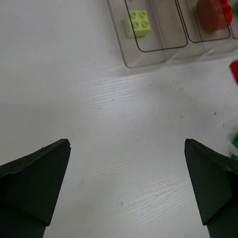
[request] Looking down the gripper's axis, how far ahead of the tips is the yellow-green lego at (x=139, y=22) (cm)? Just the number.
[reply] 21.9
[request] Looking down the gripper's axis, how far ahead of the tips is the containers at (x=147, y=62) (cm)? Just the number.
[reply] 17.6
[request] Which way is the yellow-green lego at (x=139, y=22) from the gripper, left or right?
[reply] right
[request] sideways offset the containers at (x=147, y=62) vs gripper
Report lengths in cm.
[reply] right: 2.7
